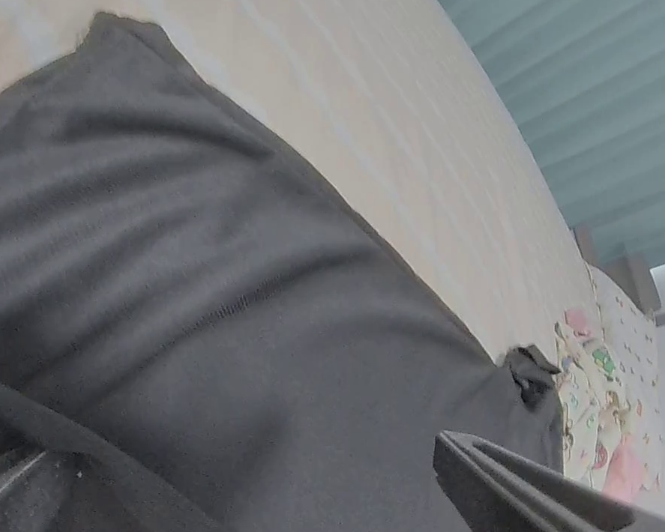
What's the camera's distance to the spot at x=439, y=69? A rough figure will do.
~581 millimeters
Tell me how far into the scene the spot at x=202, y=167 sits, measured from the camera. A rough figure will do.
~157 millimeters
Checking: how far is the spot at x=378, y=195 from my camera right now? A rough figure will do.
~280 millimeters
what is distance of the spot at x=85, y=345 to the camera
A rough figure will do.
~101 millimeters
distance from camera to the spot at x=312, y=213? A rough figure will do.
~202 millimeters
what depth is the spot at x=397, y=491 at
A rough figure will do.
~199 millimeters
What's the distance between the spot at x=202, y=167 and the spot at x=85, y=345? A rough figure will do.
~89 millimeters
